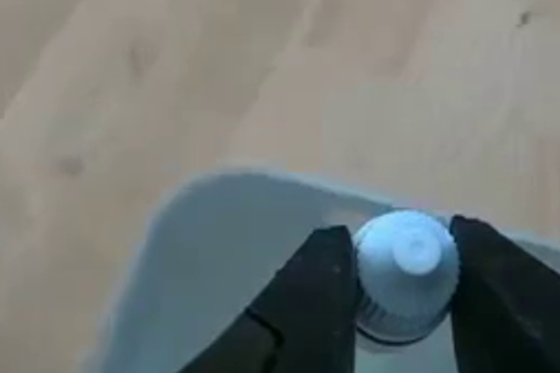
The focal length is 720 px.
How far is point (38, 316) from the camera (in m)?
0.253
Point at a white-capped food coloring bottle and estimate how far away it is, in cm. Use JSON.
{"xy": [402, 272], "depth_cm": 9.2}
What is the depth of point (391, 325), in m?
0.095
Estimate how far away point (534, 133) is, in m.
0.253
